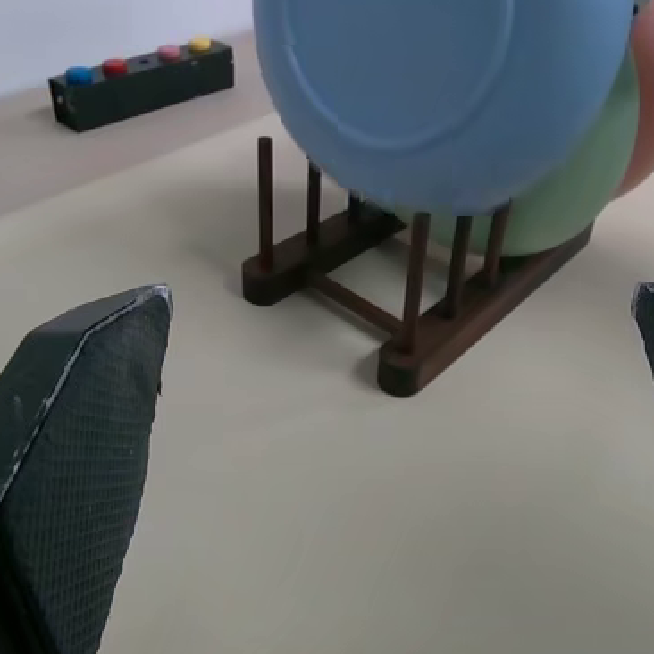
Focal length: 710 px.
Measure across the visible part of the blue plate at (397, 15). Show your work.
True size ≈ 15.7 cm
Endpoints: (254, 15), (629, 15)
Size in the image = 629 − 254 = 375 px
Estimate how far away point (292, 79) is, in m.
0.31
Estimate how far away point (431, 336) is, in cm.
35.2
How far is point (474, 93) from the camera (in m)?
0.27
